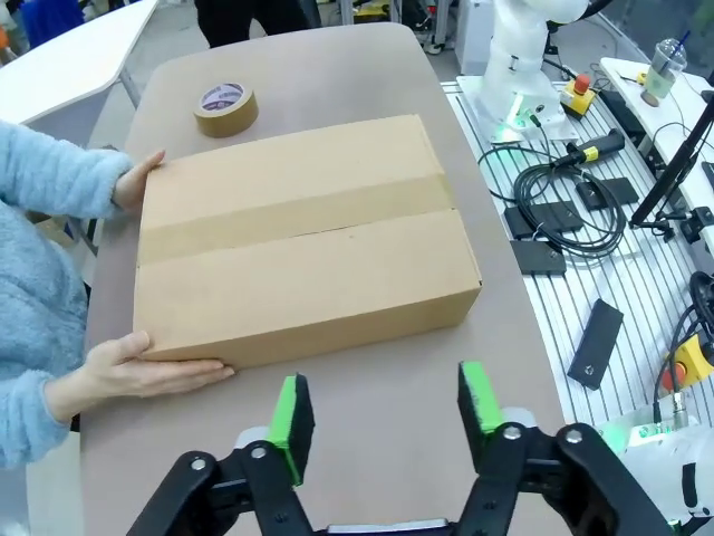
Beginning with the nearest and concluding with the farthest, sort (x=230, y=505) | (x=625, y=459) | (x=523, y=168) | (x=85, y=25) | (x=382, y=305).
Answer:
1. (x=230, y=505)
2. (x=382, y=305)
3. (x=625, y=459)
4. (x=523, y=168)
5. (x=85, y=25)

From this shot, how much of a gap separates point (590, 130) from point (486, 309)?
66.3 centimetres

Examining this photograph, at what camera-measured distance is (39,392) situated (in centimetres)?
33.7

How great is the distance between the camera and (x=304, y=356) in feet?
1.480

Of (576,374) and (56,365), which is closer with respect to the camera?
(56,365)

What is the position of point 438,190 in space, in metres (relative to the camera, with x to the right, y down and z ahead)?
(0.091, -0.090, 0.428)

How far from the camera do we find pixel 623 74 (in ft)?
2.747

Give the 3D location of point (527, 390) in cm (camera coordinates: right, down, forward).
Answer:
(19.8, 13.5, 42.5)

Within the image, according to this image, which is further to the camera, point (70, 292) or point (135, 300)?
point (70, 292)

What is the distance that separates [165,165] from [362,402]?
1.242 feet

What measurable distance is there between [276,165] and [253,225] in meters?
0.085

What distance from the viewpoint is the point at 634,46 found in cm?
246.1

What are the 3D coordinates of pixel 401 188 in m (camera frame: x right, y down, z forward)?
(0.050, -0.093, 0.432)

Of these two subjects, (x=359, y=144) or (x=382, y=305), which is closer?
(x=382, y=305)

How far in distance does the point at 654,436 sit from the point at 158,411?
26.71 inches

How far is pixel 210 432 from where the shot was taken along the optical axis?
1.358 ft

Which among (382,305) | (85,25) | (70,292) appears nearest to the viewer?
(382,305)

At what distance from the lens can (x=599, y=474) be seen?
0.075 m

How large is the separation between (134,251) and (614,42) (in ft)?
11.971

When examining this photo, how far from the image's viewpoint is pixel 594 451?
0.270 ft

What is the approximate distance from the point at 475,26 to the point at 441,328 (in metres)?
1.917

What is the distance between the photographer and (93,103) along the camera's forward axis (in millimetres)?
2051

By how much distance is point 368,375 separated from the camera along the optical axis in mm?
442
